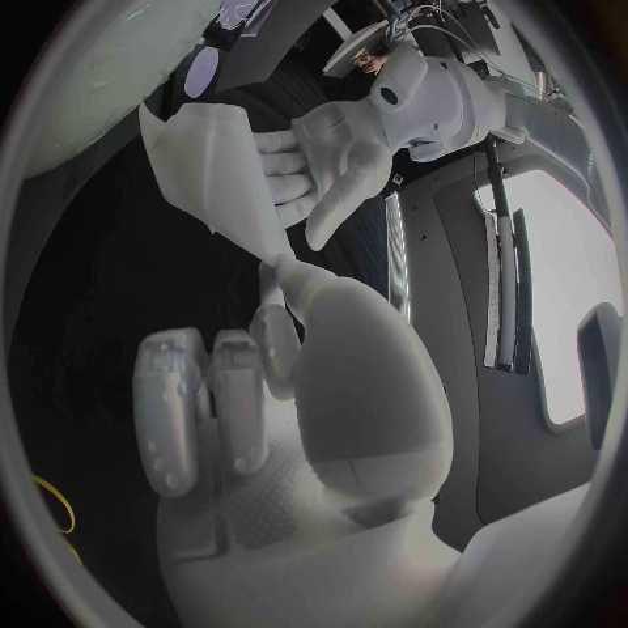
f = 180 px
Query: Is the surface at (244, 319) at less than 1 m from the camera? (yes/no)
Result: yes
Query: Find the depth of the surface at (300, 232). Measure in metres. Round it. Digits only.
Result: 0.93
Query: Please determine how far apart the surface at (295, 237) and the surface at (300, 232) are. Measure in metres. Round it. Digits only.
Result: 0.06
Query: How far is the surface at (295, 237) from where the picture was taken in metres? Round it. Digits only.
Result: 0.89
